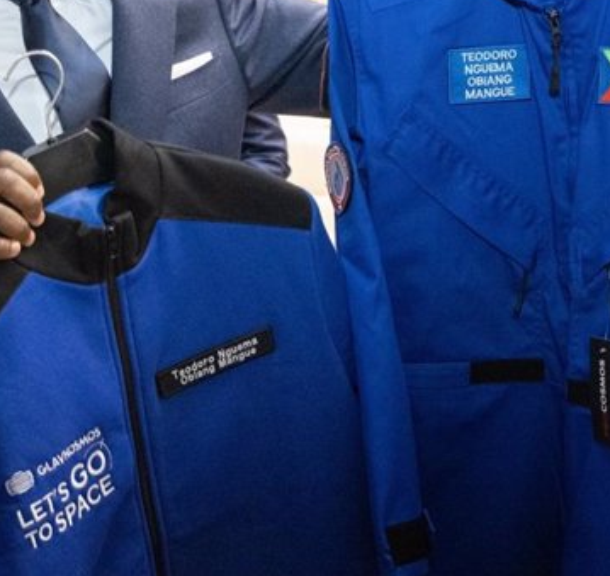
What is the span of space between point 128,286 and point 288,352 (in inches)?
8.0

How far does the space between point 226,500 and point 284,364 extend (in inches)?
6.0

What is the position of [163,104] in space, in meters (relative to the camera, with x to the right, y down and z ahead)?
(-0.17, -0.22, 1.59)

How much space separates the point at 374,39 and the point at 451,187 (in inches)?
7.8

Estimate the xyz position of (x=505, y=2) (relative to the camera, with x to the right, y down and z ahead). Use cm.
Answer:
(23, -33, 155)

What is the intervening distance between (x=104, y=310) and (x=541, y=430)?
1.97 ft

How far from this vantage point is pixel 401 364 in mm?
1591

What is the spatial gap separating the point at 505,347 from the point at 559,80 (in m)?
0.32

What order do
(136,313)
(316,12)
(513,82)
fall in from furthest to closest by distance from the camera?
(316,12) > (513,82) > (136,313)

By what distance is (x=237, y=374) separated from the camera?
1.38 meters

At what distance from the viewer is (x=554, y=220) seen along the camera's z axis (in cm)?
157

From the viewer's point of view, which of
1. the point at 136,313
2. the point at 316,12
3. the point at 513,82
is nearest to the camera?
the point at 136,313

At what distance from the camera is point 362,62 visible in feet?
5.20

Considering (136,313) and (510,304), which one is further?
(510,304)

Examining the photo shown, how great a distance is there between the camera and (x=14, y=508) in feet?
3.94

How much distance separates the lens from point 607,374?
1516 mm

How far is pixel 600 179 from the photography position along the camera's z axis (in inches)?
59.8

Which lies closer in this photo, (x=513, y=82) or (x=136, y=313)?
(x=136, y=313)

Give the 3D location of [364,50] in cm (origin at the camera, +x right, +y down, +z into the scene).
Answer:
(7, -28, 158)

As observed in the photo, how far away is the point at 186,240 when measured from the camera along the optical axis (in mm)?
1349

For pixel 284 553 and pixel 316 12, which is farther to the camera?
pixel 316 12

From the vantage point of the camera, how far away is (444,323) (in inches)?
63.6

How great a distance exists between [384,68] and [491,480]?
52cm
